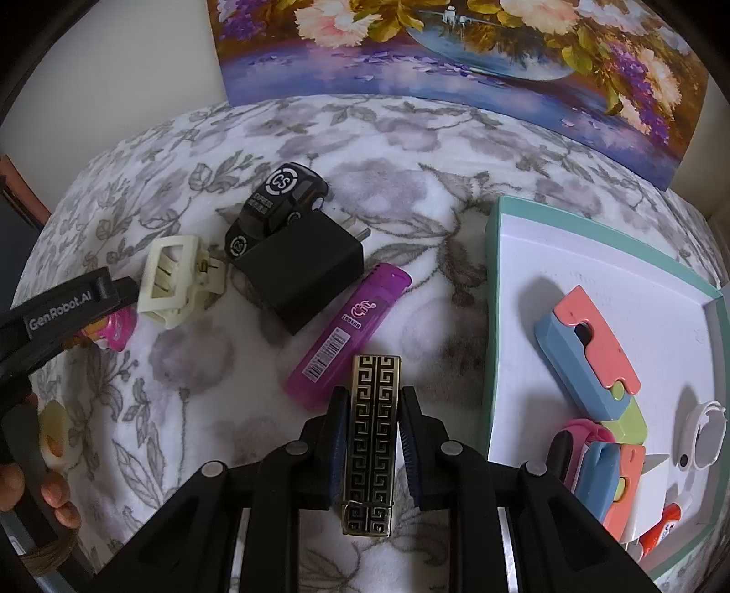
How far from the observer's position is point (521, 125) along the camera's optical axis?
0.679 ft

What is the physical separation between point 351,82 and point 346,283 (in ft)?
0.83

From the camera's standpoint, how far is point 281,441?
121mm

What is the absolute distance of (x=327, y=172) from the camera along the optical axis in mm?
179

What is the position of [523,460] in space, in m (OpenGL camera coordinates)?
(0.074, -0.067, -0.108)

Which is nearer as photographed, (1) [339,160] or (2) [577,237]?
(2) [577,237]

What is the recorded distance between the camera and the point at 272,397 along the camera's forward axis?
12.9 cm

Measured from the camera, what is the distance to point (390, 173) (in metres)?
0.17

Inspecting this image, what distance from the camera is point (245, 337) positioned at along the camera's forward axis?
5.51 inches

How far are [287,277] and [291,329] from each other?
26 millimetres

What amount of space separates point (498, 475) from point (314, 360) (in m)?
0.09

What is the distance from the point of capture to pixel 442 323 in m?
0.14

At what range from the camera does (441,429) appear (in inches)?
3.41

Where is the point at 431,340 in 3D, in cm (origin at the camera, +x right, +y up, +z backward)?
(3.0, -1.0, -13.5)

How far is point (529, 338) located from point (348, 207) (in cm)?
13.0

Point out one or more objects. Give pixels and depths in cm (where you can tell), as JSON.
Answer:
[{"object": "teal-rimmed white cardboard tray", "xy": [491, 319]}, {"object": "translucent purple plastic lighter", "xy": [350, 328], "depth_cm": 12.8}, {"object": "floral fleece blanket", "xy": [192, 365], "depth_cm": 13.6}, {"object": "black-and-gold key-patterned metal lighter", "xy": [372, 438], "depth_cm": 10.5}]

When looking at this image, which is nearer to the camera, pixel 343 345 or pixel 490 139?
pixel 343 345

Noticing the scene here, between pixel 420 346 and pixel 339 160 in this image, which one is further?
pixel 339 160
